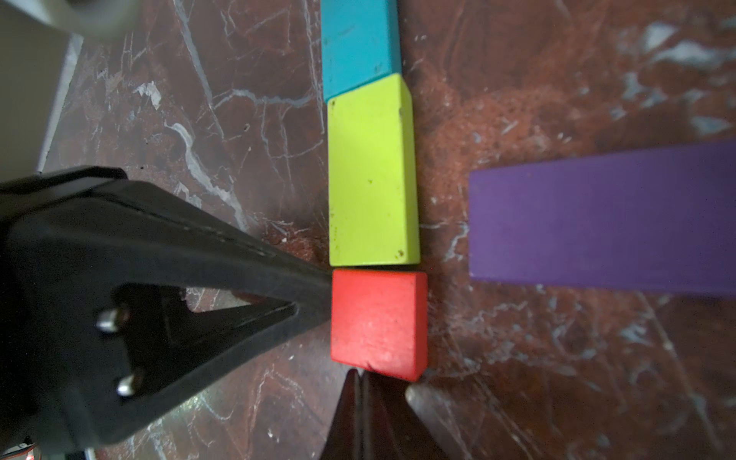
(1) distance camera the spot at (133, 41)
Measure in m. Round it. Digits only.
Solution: 0.24
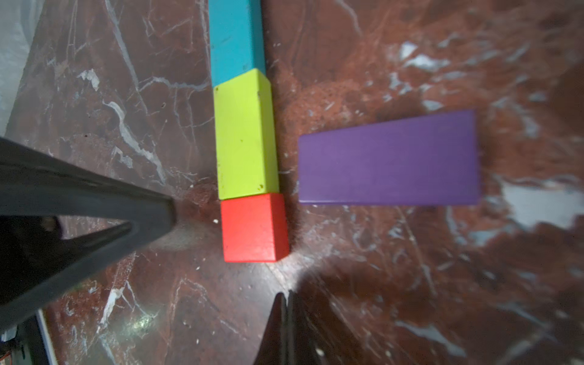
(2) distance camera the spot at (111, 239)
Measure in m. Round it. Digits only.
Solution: 0.09
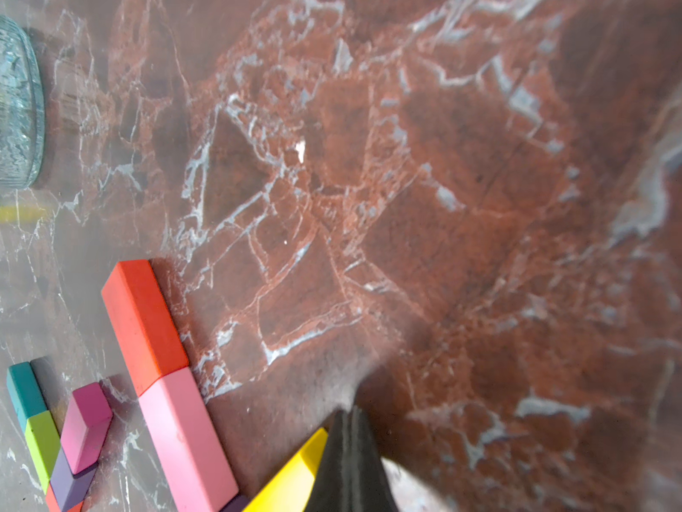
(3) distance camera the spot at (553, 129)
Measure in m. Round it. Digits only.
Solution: 0.06
